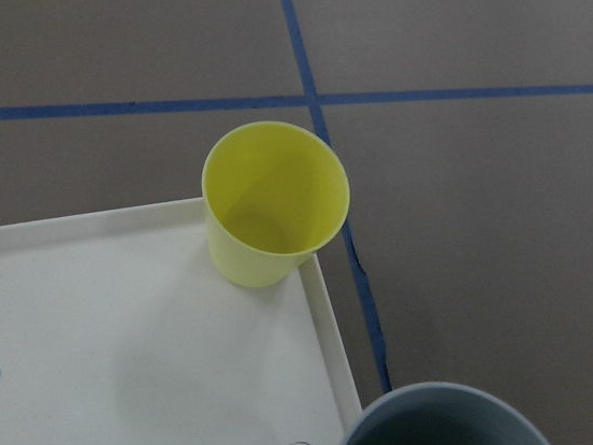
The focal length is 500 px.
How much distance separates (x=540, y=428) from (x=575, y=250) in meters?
0.17

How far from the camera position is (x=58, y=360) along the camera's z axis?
293 mm

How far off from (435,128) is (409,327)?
19.5cm

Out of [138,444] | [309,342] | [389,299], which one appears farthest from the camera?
[389,299]

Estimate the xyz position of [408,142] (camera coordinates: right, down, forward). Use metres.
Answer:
(0.100, -0.071, 0.448)

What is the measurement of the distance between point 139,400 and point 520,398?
276mm

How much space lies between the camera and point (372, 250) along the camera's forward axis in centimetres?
39.0

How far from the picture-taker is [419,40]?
0.51 m

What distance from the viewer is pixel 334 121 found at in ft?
1.43

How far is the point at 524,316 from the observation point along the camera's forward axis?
40.5cm

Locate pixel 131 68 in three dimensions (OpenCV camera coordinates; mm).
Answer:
(-130, -122, 398)

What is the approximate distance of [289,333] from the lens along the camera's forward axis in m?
0.34

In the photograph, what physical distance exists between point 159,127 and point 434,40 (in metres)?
0.30

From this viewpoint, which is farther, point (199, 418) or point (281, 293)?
point (281, 293)

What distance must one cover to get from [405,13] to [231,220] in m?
0.32

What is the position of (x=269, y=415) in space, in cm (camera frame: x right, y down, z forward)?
(-1.7, 12.2, 31.3)

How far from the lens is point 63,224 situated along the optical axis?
0.33 meters

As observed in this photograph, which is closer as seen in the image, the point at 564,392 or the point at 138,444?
the point at 138,444

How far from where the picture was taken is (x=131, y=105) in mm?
384

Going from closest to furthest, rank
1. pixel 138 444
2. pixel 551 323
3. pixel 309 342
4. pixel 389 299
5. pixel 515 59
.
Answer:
pixel 138 444 → pixel 309 342 → pixel 389 299 → pixel 551 323 → pixel 515 59

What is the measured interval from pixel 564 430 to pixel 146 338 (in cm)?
31.5

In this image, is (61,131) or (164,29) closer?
(61,131)

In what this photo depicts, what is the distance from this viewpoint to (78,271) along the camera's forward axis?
1.046 feet
